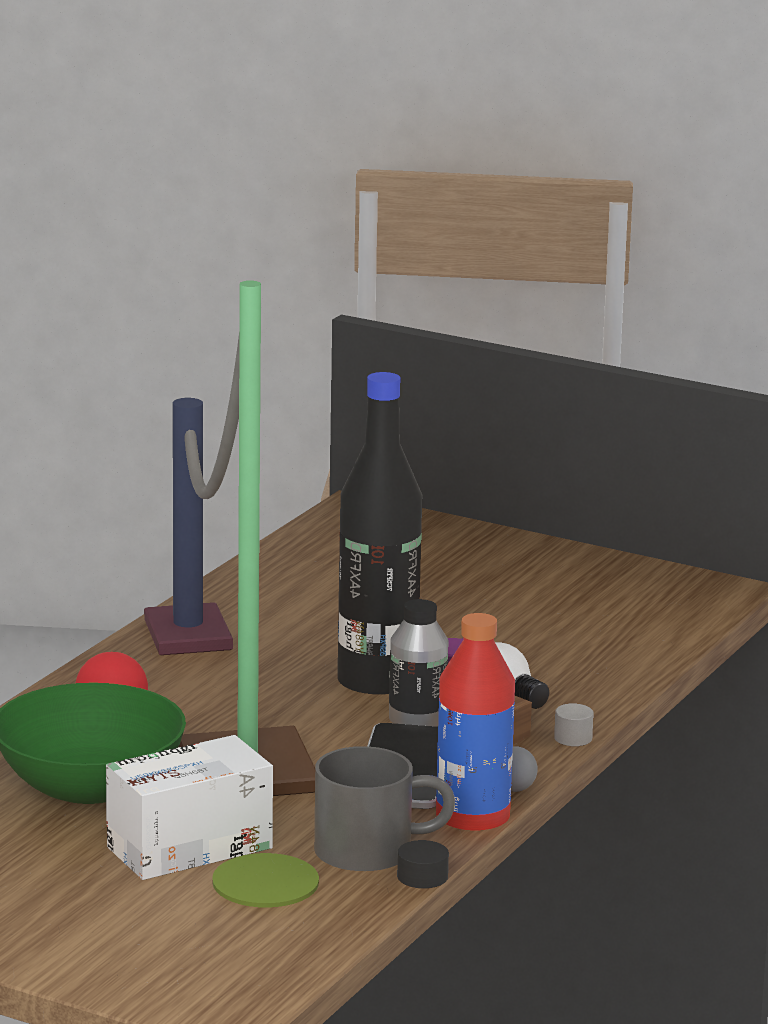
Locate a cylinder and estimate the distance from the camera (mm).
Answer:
(573,724), 2993 mm

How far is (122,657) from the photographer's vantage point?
9.859ft

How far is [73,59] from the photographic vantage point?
515.2 centimetres

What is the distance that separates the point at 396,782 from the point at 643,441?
29.41 inches

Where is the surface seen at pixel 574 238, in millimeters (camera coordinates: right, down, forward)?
(290, -416, 5027)

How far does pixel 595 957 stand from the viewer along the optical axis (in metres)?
3.62

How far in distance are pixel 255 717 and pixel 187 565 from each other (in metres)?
0.30

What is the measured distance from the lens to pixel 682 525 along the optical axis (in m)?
3.40

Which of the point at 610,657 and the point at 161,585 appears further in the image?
the point at 161,585

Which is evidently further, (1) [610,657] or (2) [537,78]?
(2) [537,78]

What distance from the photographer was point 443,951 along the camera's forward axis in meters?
3.72

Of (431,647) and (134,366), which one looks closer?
(431,647)

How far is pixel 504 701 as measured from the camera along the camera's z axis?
9.211 ft

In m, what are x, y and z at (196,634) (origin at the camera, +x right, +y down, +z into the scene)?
(-0.180, 0.118, 3.182)

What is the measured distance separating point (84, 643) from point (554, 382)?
7.123 feet

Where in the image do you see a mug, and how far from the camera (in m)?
[369, 807], 2.747 m

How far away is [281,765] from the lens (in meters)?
2.92

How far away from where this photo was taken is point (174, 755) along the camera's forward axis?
278.6 cm

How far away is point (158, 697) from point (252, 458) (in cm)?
25.7
